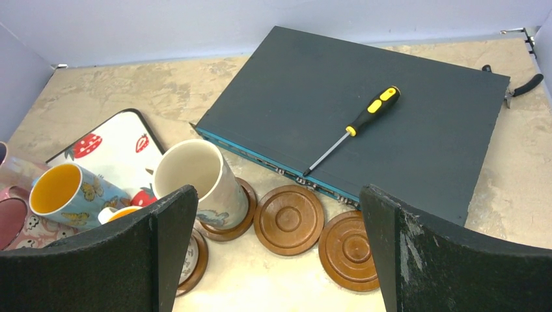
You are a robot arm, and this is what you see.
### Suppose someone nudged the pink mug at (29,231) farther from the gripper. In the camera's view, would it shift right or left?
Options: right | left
left

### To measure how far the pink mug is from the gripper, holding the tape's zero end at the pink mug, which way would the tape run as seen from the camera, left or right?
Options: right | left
right

